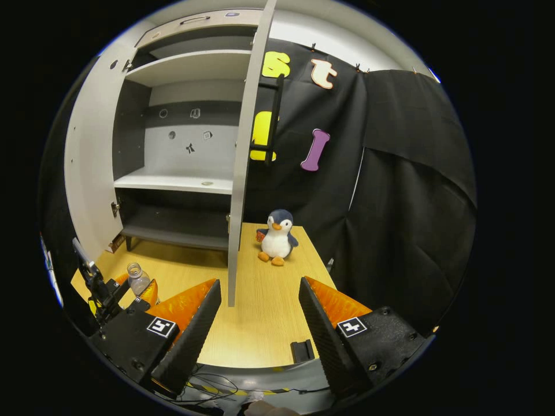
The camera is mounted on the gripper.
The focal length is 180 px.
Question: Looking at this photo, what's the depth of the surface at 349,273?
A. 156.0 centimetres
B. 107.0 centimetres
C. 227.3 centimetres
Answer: B

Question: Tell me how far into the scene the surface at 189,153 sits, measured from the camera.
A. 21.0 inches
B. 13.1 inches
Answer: A

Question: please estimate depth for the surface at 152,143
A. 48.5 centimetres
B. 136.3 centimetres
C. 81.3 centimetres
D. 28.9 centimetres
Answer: A

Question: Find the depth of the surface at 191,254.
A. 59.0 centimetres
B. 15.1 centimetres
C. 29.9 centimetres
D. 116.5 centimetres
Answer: A

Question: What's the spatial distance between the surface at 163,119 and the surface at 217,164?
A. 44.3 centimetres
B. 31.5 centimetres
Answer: B

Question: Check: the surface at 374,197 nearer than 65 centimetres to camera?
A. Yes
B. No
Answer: B

